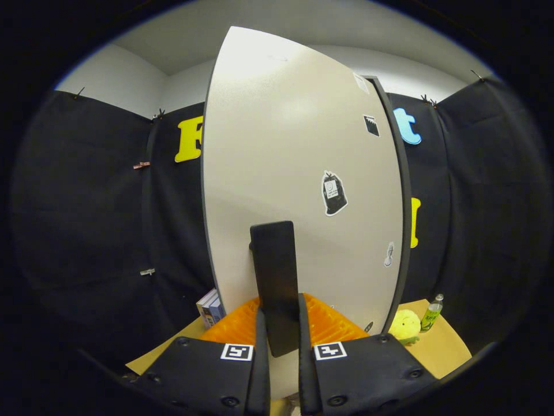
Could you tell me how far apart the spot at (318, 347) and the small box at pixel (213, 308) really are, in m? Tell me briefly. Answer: 0.562 m or so.
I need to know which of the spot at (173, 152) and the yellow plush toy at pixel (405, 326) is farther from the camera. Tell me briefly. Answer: I'd go with the spot at (173, 152).
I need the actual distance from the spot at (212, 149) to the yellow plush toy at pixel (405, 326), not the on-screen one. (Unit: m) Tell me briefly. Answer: About 0.709 m, straight-line.
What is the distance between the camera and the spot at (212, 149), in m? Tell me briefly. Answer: It's roughly 0.135 m from the lens.
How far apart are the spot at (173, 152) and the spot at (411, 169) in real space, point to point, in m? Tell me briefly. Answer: They're about 1.277 m apart.
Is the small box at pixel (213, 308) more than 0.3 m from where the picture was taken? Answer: yes
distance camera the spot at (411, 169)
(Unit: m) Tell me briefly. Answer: The camera is 0.771 m from the spot at (411, 169).
